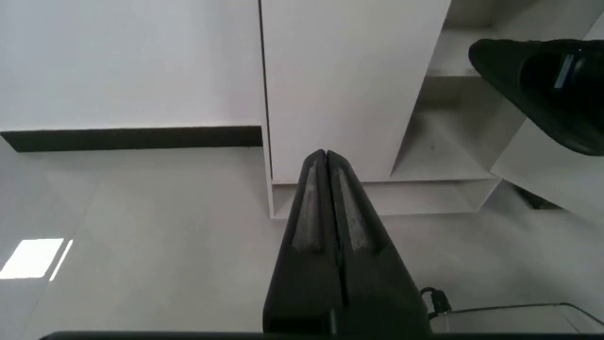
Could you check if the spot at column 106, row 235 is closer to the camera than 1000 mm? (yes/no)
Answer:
yes
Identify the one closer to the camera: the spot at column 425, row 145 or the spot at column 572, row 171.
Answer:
the spot at column 572, row 171
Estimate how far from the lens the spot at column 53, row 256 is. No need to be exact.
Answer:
approx. 452 mm
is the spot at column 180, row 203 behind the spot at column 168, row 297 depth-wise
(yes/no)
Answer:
yes
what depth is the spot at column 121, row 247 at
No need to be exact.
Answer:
approx. 465 mm
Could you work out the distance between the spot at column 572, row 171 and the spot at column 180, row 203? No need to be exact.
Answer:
approx. 579 mm
